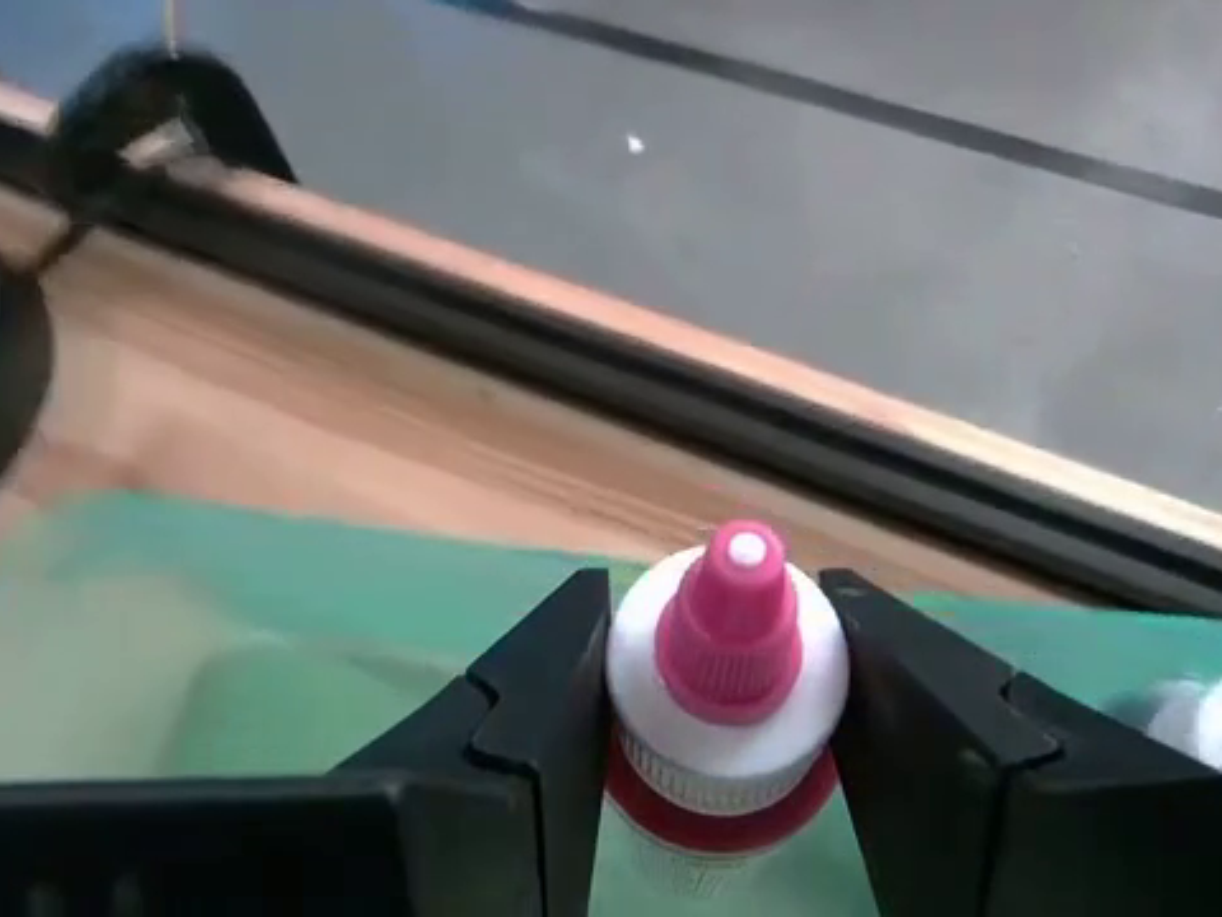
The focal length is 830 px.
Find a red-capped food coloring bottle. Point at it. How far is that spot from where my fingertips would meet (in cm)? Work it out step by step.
Where the fingertips would meet: at (718, 603), depth ≈ 10.9 cm
Red-capped food coloring bottle: at (726, 661), depth ≈ 8.0 cm
Forward = object depth - fingertip depth = 8.0 - 10.9 = -2.9 cm
Right of the fingertips ≈ -0.2 cm
Down from the fingertips ≈ 0.1 cm
Straight-line distance = sqrt(forward^2 + right^2 + down^2) = sqrt((-2.9)^2 + (-0.2)^2 + 0.1^2) = 2.9 cm
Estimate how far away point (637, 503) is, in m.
0.24
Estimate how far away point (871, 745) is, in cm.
8.3
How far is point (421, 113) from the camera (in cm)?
159.3
